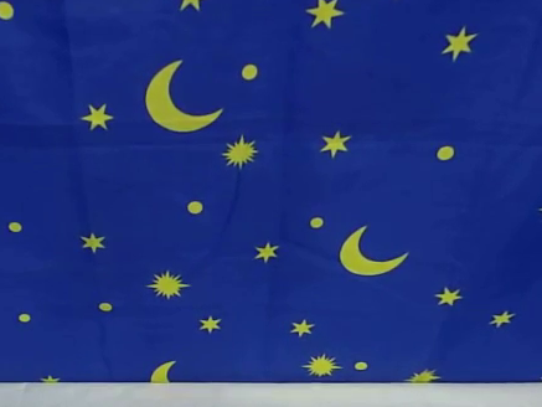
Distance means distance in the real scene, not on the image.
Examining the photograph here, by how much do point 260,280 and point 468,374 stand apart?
12.23 inches

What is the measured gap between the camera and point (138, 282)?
0.642m

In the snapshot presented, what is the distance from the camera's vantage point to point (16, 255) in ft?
1.955

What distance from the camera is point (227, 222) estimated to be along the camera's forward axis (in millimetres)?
624

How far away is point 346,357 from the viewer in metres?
0.730

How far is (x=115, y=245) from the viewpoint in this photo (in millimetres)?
614

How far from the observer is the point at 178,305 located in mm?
671

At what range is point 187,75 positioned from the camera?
0.529 meters

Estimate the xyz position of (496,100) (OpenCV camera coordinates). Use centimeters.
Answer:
(19.2, -9.6, 58.9)

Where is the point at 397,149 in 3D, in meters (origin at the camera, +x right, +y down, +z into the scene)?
(0.115, -0.053, 0.605)

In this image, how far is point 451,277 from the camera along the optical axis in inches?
26.57

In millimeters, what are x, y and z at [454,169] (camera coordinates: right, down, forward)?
(170, -32, 619)

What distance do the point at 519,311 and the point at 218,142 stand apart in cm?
41.5

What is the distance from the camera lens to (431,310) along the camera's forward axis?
27.53 inches

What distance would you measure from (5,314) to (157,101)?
0.328m
